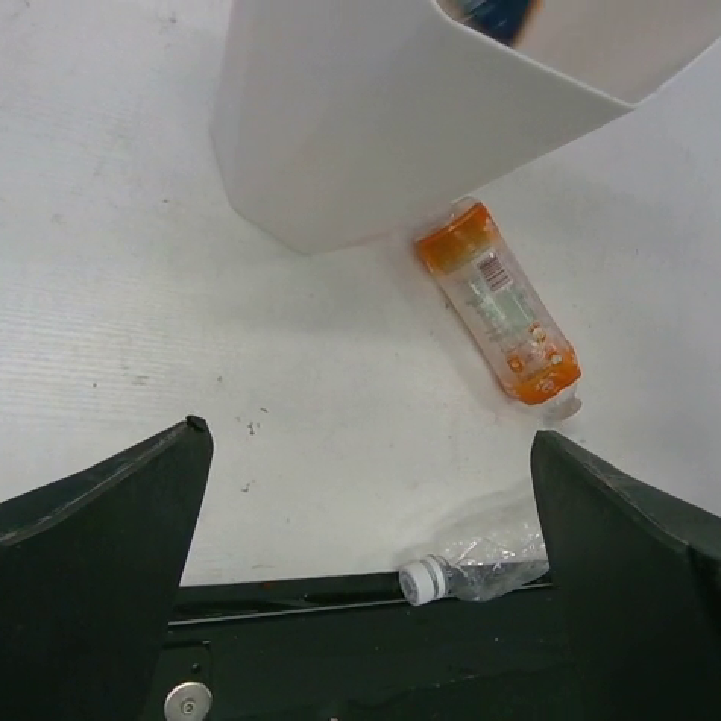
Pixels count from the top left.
> If your eyes travel down the frame, which of the white cap located at x=424, y=585 or the orange bottle located at x=463, y=251 is the final one they meet?
A) the orange bottle
B) the white cap
B)
> Trimming the picture strip by strip from its bottom, does the white cap located at x=424, y=585 survive longer than the orange bottle located at x=463, y=251?
A) no
B) yes
A)
